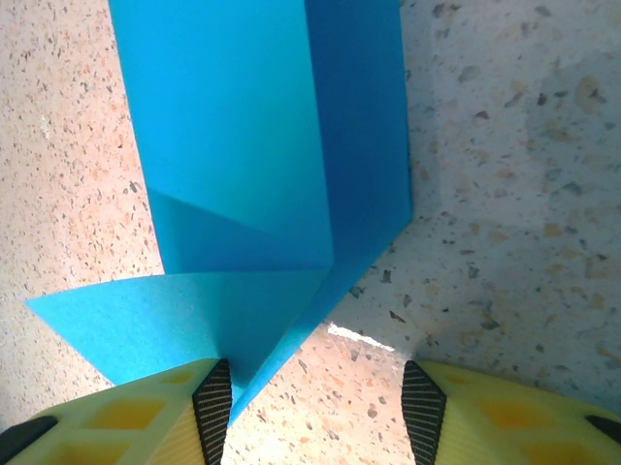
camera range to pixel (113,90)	0.138 m
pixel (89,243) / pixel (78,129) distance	0.052 m
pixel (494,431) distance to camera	0.057 m
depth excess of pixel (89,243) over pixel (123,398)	0.106 m
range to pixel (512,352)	0.078 m
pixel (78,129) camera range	0.158 m
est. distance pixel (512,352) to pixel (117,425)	0.078 m
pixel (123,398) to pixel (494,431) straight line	0.063 m
